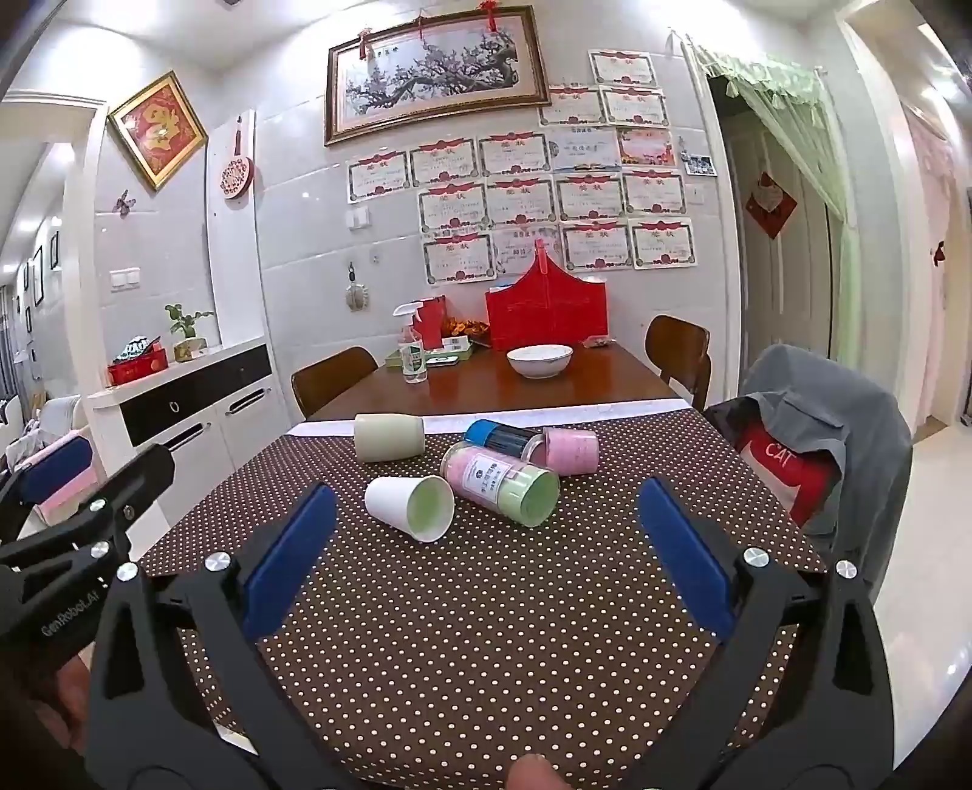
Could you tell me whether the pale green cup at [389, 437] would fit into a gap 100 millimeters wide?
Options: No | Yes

Yes

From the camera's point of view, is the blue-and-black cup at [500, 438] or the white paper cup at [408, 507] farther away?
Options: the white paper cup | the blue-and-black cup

the blue-and-black cup

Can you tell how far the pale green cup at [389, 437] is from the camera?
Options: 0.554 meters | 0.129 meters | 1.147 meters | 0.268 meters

0.554 meters

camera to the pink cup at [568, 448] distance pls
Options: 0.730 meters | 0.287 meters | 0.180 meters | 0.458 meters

0.458 meters

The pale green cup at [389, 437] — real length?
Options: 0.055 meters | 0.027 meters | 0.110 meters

0.110 meters

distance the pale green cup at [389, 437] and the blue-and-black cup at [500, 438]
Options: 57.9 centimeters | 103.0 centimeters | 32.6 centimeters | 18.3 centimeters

18.3 centimeters

